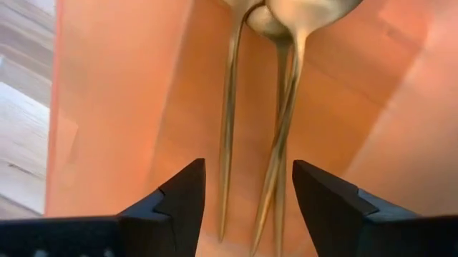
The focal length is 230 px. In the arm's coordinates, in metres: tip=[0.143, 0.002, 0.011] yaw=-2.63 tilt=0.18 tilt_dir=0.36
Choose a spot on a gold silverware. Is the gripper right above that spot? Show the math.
Gold silverware: pixel (285, 107)
Where the gripper would land: (259, 147)
Error right in the image ≈ 0.013 m
Error up in the image ≈ 0.024 m
Image right, in the arm's axes = (cos(yaw), sin(yaw)) = (cos(-2.63), sin(-2.63)) = (-0.872, -0.490)
Image up, in the arm's axes = (-sin(yaw), cos(yaw)) = (0.490, -0.872)
Move = error right × image right + error up × image up = 0.013 × (-0.872, -0.490) + 0.024 × (0.490, -0.872) = (0.000, -0.027) m
Goal = tip + move = (0.143, 0.002) + (0.000, -0.027) = (0.143, -0.025) m
Length of the move = √(0.000² + (-0.027)²) = 0.027 m
Lined up (within 0.02 m)? 0.027 ≥ 0.02, so no
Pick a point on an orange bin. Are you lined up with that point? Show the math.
Orange bin: pixel (114, 93)
Where the gripper would land: (259, 147)
Error right in the image ≈ -0.083 m
Error up in the image ≈ 0.028 m
Image right, in the arm's axes = (cos(yaw), sin(yaw)) = (cos(-2.63), sin(-2.63)) = (-0.872, -0.490)
Image up, in the arm's axes = (-sin(yaw), cos(yaw)) = (0.490, -0.872)
Move = error right × image right + error up × image up = -0.083 × (-0.872, -0.490) + 0.028 × (0.490, -0.872) = (0.086, 0.016) m
Goal = tip + move = (0.143, 0.002) + (0.086, 0.016) = (0.229, 0.018) m
Length of the move = √(0.086² + 0.016²) = 0.087 m
Lined up (within 0.02 m)? 0.087 ≥ 0.02, so no
